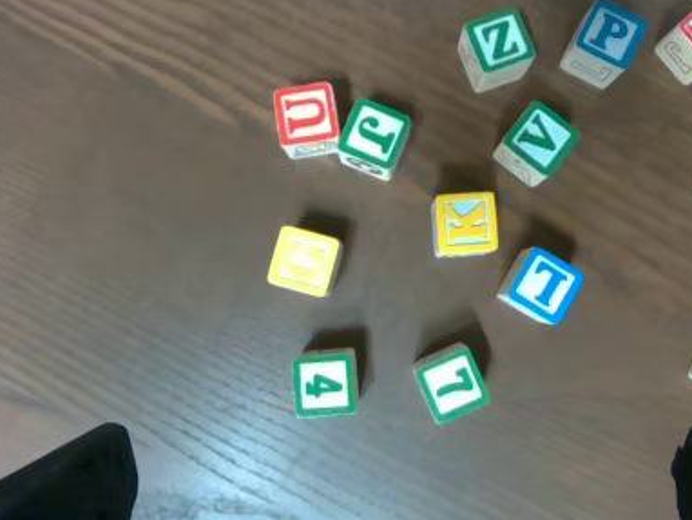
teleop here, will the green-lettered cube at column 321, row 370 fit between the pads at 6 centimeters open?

yes

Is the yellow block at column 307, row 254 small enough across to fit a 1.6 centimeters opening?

no

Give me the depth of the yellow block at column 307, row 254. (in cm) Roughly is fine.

29 centimeters

